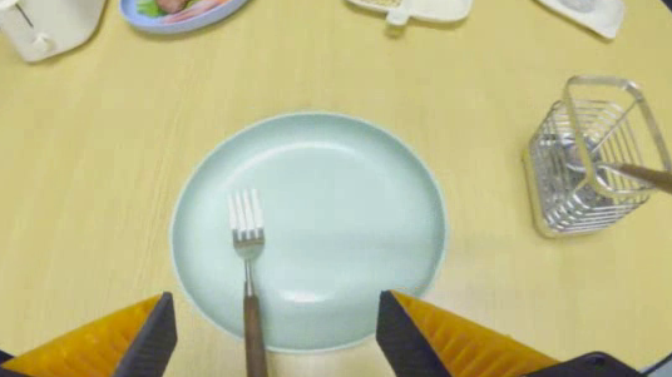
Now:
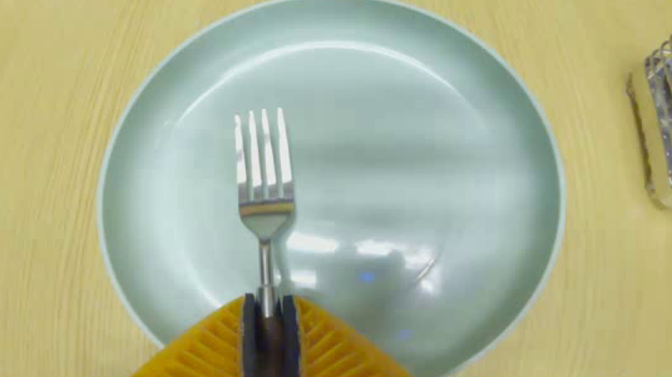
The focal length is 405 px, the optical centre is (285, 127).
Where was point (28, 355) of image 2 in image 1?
hidden
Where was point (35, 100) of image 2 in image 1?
[107, 173]
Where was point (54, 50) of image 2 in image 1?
[118, 138]
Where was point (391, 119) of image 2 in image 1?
[344, 191]
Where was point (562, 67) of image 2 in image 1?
[470, 150]
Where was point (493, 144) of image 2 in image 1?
[404, 209]
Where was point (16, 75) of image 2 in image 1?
[89, 154]
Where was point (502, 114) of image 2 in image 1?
[413, 186]
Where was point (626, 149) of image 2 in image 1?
[518, 204]
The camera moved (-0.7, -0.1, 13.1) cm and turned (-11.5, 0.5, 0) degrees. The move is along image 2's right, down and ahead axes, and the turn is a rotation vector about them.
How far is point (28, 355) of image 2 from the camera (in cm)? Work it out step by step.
In image 1: hidden, so can't triangulate
Depth by eye ≈ 16.4 cm
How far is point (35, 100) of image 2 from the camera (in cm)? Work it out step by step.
In image 1: (107, 173)
Lens distortion: too large to triangulate
Depth by eye ≈ 23.7 cm
